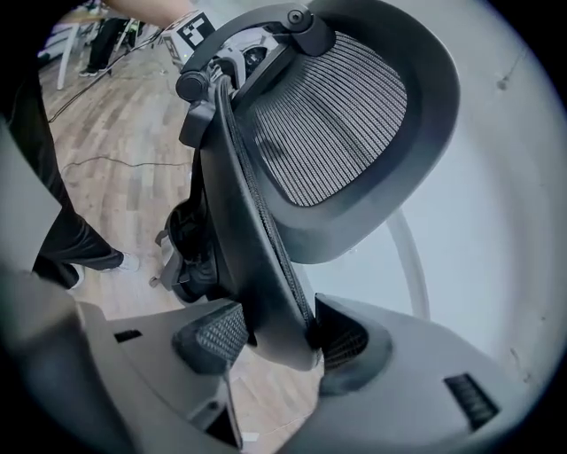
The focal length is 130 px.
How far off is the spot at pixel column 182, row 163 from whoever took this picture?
1042 mm.

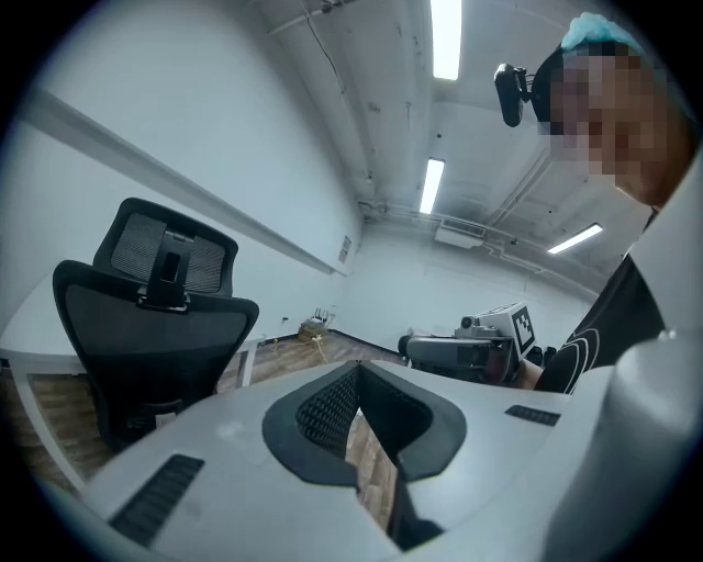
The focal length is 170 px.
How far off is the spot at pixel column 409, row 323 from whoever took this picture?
3519 mm.

